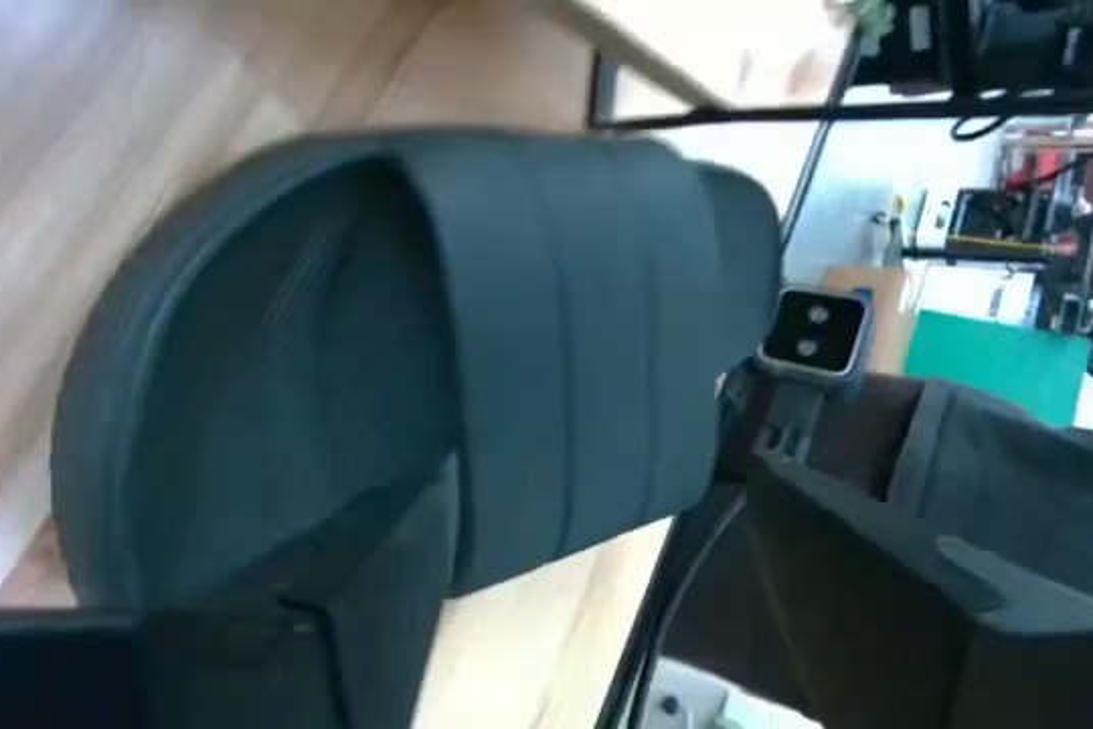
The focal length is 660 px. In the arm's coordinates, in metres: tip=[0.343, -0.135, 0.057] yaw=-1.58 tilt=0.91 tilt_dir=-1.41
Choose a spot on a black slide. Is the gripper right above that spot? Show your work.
Black slide: pixel (411, 365)
Going straight down, the gripper lands at: (502, 452)
Gap right in the picture ≈ -0.004 m
Gap up in the picture ≈ 0.015 m
Picture right, in the arm's axes = (cos(yaw), sin(yaw)) = (cos(-1.58), sin(-1.58)) = (-0.009, -1.000)
Picture up, in the arm's axes = (-sin(yaw), cos(yaw)) = (1.000, -0.009)
Move = gap right × picture right + gap up × picture up = -0.004 × (-0.009, -1.000) + 0.015 × (1.000, -0.009) = (0.015, 0.004) m
Goal = tip + move = (0.343, -0.135) + (0.015, 0.004) = (0.358, -0.131) m
Length of the move = √(0.015² + 0.004²) = 0.016 m
Lined up (within 0.02 m)? 0.016 < 0.02, so yes
